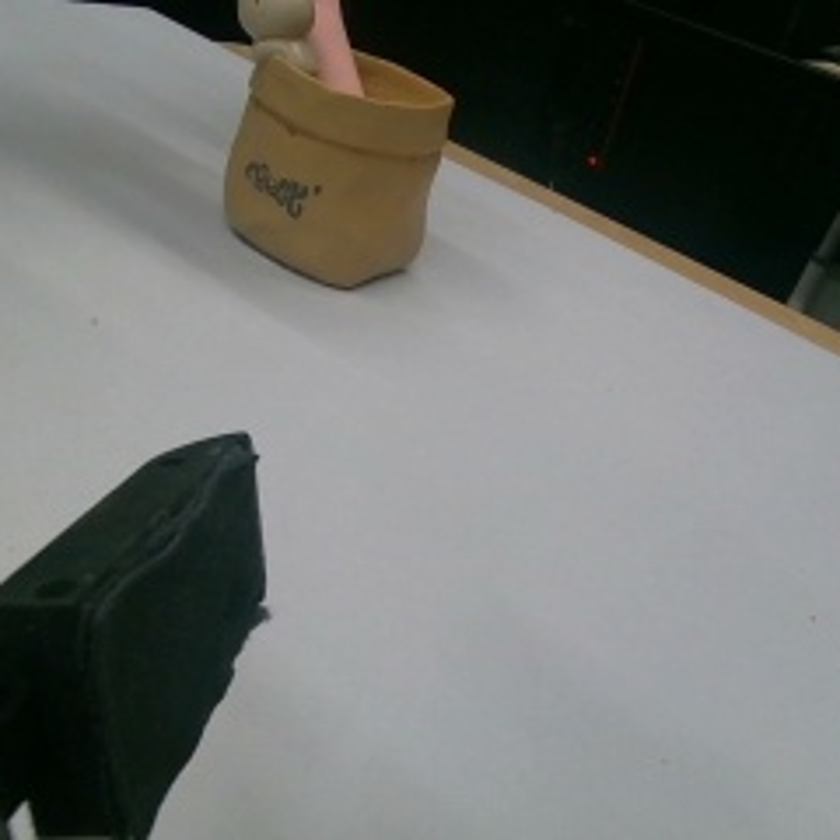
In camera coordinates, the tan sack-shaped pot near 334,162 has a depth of 28.3 centimeters.
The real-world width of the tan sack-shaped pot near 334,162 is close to 7.7 centimeters.
